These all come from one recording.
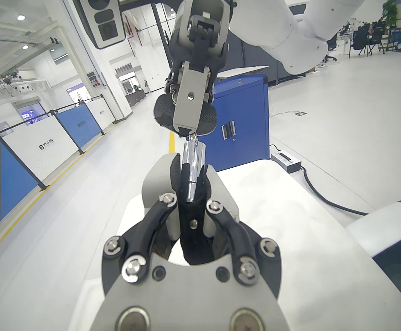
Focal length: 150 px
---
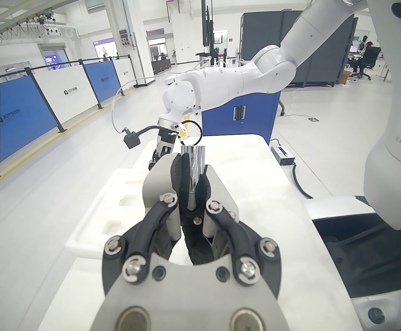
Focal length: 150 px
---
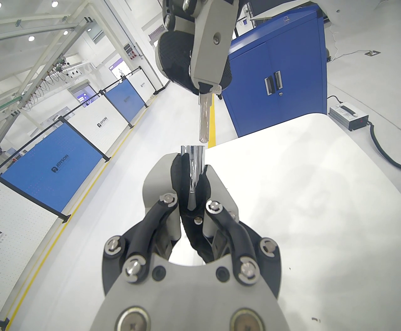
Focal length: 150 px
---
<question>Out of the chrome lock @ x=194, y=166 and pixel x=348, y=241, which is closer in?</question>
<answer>The chrome lock @ x=194, y=166.</answer>
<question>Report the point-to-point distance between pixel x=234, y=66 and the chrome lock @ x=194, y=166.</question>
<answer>1.01 meters.</answer>
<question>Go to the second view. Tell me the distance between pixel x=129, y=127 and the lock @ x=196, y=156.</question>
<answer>2.93 meters.</answer>
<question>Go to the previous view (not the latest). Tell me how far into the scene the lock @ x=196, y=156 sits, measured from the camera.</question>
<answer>0.11 meters.</answer>
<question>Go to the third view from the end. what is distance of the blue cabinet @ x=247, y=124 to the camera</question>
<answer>1.09 meters.</answer>
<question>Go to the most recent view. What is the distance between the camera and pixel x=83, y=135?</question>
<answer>3.08 meters.</answer>
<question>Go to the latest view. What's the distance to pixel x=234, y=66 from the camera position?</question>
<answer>0.87 meters.</answer>
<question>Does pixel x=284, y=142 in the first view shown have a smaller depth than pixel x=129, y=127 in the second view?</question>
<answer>Yes.</answer>
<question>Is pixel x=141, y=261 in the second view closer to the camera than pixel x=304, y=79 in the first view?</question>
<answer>Yes.</answer>
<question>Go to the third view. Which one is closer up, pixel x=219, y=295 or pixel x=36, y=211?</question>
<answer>Pixel x=219, y=295.</answer>
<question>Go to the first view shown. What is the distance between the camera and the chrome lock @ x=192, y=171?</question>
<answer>0.12 meters.</answer>
